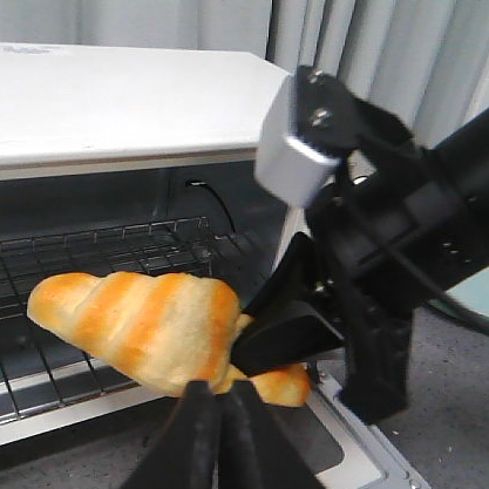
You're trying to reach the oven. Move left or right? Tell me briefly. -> left
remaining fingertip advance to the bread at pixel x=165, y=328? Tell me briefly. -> About 151 mm, forward only.
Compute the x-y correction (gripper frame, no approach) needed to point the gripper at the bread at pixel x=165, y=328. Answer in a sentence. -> Aligning the claw with the bread at pixel x=165, y=328 in the tool frame takes 25 mm to the left and 58 mm down.
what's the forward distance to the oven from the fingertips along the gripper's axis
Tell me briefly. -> 179 mm forward.
